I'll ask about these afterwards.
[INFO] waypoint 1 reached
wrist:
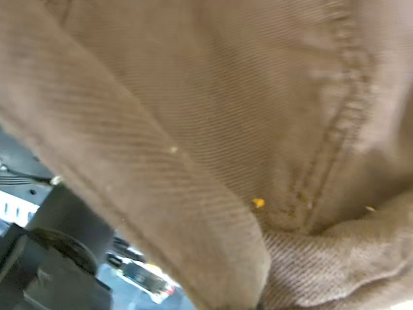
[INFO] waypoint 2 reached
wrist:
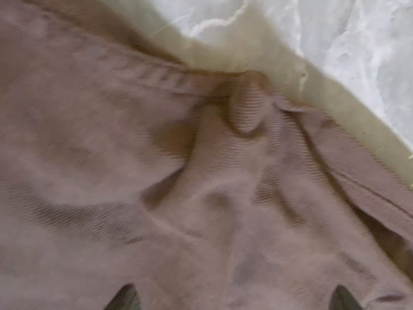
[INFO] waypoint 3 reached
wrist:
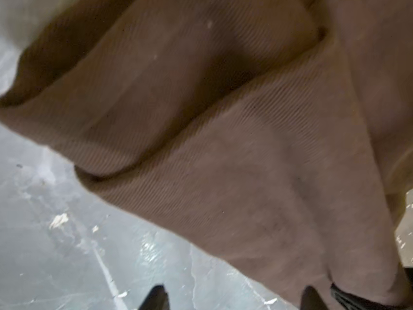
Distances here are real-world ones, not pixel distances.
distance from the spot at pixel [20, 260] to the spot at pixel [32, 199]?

3.8 cm

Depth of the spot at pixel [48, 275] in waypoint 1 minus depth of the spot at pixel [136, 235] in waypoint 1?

11.3 cm

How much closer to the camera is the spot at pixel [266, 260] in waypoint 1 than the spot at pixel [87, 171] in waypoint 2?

5.2 cm

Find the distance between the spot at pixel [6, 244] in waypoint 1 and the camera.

21.0 cm

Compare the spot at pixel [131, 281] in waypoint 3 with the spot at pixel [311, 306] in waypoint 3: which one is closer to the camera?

the spot at pixel [311, 306] in waypoint 3

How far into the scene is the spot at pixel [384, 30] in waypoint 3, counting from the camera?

14.5 cm

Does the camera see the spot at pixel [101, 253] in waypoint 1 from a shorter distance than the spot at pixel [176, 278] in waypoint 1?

nope

